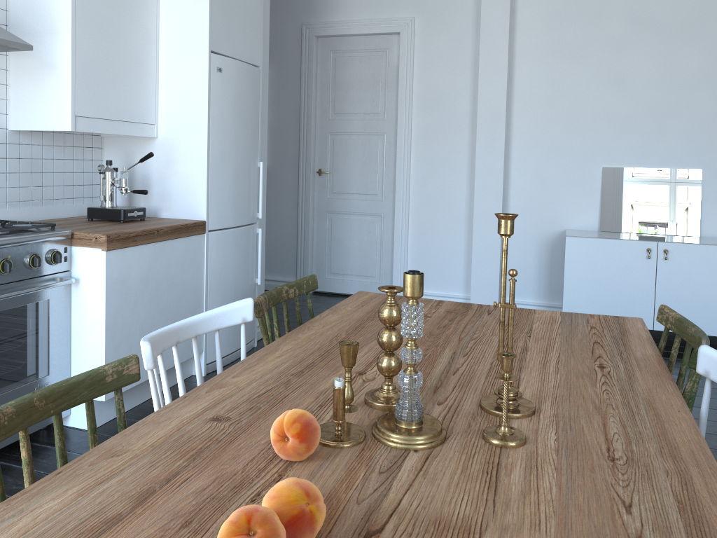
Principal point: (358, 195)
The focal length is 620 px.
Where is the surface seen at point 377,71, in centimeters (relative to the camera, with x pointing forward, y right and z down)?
(545, 17, -110)

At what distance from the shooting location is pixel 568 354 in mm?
1672

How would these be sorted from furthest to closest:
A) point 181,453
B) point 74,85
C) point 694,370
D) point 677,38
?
point 677,38
point 74,85
point 694,370
point 181,453

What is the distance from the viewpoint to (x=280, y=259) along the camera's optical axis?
5775 mm

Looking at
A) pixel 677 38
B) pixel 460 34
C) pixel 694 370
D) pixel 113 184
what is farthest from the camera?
pixel 460 34

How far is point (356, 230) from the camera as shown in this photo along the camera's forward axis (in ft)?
18.3

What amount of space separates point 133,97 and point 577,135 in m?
3.36

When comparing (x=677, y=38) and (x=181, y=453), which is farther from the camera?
(x=677, y=38)

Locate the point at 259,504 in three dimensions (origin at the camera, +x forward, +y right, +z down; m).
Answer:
(0.91, -0.15, 0.45)

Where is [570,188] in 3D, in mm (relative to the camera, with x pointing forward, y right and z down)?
(4932, 1694, -53)

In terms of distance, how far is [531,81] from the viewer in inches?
197

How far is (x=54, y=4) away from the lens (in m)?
2.87

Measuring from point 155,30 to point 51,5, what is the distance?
2.06 ft

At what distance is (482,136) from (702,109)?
1621 millimetres

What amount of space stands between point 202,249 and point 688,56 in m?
3.80

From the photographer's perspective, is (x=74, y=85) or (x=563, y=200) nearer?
(x=74, y=85)

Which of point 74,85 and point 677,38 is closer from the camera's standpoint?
point 74,85

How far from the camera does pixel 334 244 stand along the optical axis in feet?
18.5

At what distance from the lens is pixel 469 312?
2141mm

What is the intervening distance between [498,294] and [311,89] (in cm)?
242

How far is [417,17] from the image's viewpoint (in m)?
5.27

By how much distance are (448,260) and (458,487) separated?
14.3 feet

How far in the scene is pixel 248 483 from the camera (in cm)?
96
